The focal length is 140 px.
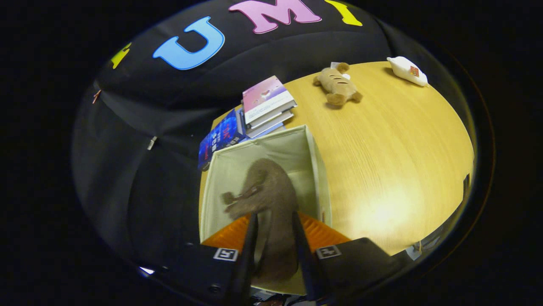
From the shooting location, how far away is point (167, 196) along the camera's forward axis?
0.64 m

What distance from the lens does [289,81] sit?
2.008 feet

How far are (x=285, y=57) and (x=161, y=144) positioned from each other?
0.96 metres

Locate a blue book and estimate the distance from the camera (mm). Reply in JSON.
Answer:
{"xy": [220, 140], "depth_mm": 508}

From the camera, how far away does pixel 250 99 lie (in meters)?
0.45

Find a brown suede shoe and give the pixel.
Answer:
(271, 195)

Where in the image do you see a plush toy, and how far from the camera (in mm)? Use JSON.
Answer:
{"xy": [337, 85], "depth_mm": 343}

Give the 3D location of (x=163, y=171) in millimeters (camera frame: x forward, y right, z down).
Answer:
(672, -715, 95)

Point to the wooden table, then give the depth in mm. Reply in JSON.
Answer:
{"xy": [394, 153], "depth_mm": 245}

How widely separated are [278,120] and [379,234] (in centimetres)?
43.4

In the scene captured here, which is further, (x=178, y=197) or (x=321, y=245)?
(x=178, y=197)

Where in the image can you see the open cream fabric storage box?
[316,165]

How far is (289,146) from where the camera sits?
0.24m

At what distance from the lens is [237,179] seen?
304 millimetres

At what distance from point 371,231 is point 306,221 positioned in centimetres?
21.5

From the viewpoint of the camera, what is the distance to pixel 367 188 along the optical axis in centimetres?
25.1

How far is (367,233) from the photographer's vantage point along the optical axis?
0.660 feet

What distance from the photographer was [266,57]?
0.47m

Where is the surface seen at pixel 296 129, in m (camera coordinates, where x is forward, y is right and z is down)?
(0.204, 0.032, -0.050)

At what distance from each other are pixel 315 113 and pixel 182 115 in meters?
0.77

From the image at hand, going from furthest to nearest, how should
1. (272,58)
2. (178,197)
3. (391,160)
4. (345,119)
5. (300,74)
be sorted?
(178,197) > (300,74) > (272,58) > (345,119) > (391,160)

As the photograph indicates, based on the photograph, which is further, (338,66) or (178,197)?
(178,197)
